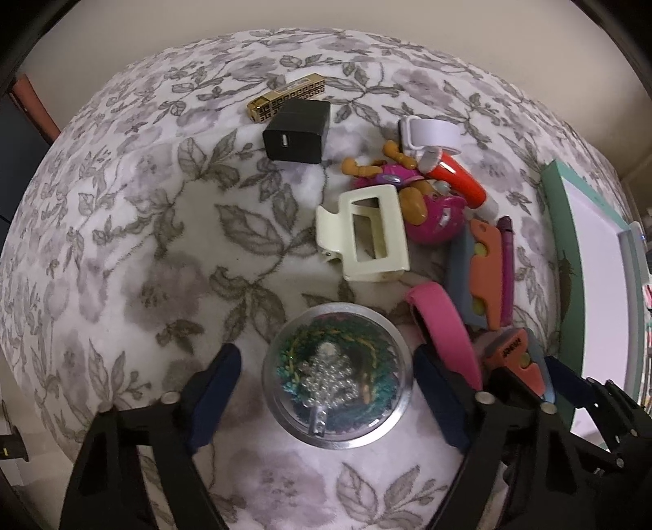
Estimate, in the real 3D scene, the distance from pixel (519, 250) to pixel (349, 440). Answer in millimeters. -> Just about 186 mm.
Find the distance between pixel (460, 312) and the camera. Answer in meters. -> Somewhere near 0.126 m.
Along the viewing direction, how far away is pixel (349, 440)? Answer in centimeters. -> Its depth is about 10.0 cm.
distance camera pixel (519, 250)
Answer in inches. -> About 6.2 in.
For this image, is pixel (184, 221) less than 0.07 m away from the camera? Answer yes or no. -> no
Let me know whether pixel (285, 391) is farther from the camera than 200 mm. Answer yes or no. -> no
